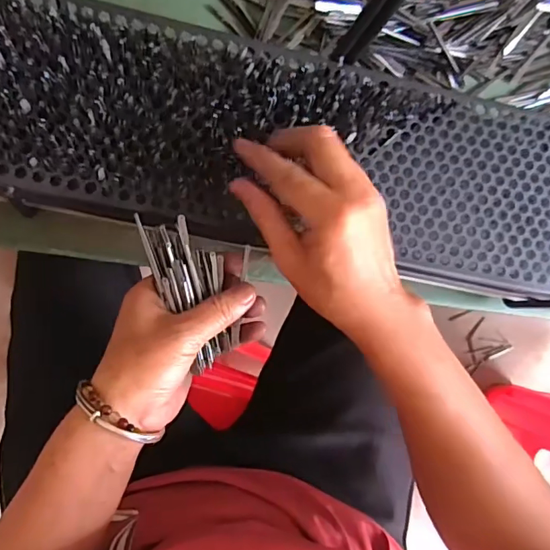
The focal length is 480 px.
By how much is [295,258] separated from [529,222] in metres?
0.223

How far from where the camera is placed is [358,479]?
451 mm

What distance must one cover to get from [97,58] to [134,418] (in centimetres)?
24.1

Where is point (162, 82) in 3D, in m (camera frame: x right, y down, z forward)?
(-0.081, -0.132, 0.337)

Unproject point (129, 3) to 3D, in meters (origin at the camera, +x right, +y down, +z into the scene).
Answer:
(-0.128, -0.231, 0.415)

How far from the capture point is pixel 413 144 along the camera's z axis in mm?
394

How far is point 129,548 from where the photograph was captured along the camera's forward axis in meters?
0.320

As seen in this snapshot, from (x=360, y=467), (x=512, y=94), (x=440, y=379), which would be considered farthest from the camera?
(x=512, y=94)

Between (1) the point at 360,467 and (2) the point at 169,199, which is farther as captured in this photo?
(1) the point at 360,467

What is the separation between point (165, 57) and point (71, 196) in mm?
116

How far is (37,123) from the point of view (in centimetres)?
31.7

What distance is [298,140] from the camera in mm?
294

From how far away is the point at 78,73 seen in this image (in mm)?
323

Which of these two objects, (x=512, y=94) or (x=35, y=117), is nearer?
(x=35, y=117)

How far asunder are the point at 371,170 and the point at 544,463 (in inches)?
43.74

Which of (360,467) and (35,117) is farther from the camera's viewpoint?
(360,467)

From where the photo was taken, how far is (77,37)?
324 millimetres

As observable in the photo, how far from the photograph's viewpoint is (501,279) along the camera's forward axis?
0.405 m

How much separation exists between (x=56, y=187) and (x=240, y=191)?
13.2 centimetres

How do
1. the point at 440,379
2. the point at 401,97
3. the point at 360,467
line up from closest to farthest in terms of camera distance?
1. the point at 440,379
2. the point at 401,97
3. the point at 360,467

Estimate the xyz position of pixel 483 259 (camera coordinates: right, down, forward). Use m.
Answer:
(0.160, -0.010, 0.403)

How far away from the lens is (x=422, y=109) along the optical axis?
393mm

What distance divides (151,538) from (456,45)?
0.496 m
